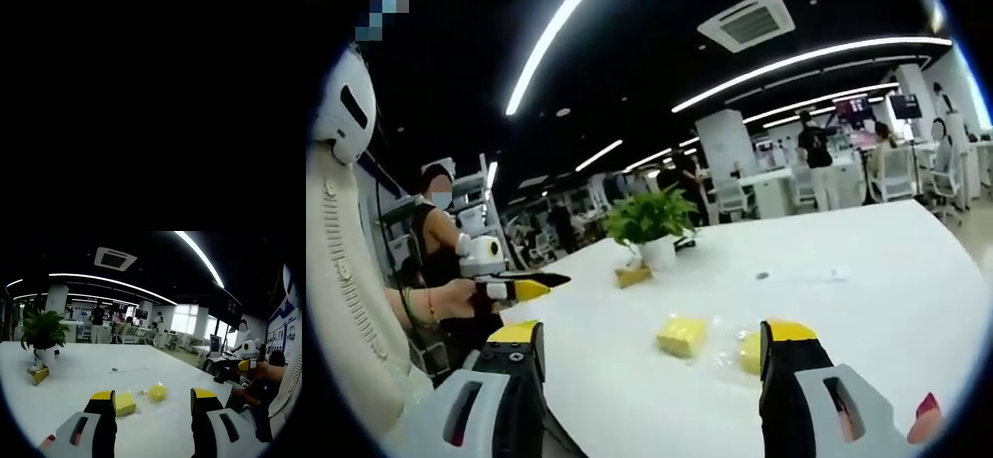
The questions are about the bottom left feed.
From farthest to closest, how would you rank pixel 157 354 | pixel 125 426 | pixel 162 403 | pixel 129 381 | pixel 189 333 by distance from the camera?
pixel 189 333 > pixel 157 354 > pixel 129 381 > pixel 162 403 > pixel 125 426

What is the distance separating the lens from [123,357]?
0.801m

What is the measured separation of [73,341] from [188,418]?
3.285 metres

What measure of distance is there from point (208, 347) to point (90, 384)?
299.8cm

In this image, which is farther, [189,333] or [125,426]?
[189,333]

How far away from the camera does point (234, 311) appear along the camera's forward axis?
79.5 centimetres

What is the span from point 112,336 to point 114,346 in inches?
103.64

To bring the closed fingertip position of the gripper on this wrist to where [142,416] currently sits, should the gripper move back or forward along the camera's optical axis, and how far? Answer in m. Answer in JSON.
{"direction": "forward", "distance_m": 0.168}

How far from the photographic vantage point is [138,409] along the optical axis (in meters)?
0.319

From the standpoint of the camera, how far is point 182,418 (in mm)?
298

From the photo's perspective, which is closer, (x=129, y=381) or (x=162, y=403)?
(x=162, y=403)

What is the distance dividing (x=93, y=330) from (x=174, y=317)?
4.859 m

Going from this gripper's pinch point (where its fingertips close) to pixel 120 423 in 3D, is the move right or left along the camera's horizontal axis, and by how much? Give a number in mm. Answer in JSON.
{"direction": "left", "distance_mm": 101}

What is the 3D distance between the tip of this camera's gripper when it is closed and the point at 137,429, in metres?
0.246

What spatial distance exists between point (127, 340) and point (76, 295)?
490.6cm

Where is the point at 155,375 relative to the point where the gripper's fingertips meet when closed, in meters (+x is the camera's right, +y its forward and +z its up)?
(0.015, 0.497, -0.147)

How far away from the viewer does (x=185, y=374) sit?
70.3 centimetres

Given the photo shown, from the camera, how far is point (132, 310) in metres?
6.113

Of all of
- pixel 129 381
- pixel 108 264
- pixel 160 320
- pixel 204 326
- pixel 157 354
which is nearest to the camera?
pixel 129 381

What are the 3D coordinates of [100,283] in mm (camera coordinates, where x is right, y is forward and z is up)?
(-2712, 3959, 3146)

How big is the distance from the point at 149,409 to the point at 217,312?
0.940 m

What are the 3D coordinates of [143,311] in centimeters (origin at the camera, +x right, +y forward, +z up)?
(-37.7, 386.7, 132.2)

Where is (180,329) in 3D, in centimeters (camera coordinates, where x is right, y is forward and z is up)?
(159.1, 571.9, 85.3)

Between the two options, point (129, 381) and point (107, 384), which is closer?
point (107, 384)

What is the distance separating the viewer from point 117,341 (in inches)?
115.17

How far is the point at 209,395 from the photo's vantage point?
0.254ft

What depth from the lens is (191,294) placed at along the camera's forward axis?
13.623 ft
